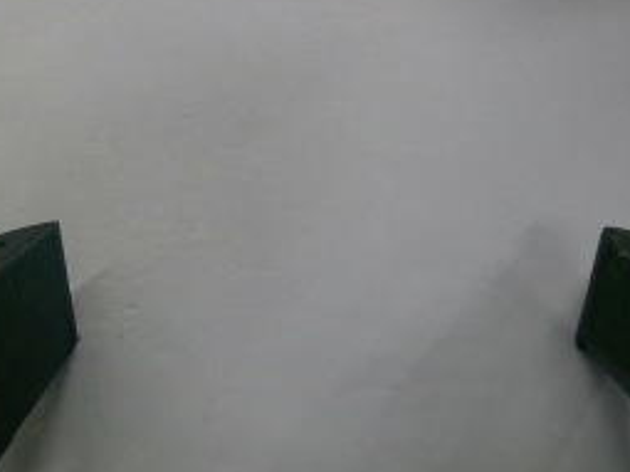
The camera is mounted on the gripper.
So how far away from us is the point at (77, 384) in this picture? Give it in mm.
About 92 mm.
Tell me the distance from the viewpoint to the point at (159, 278). Give it in mm.
Roughly 102 mm.
Estimate depth: the point at (228, 408). Give it in mm.
The point at (228, 408) sits about 92 mm away.
I want the one farther from the camera, the point at (468, 416) or the point at (134, 58).
I think the point at (134, 58).
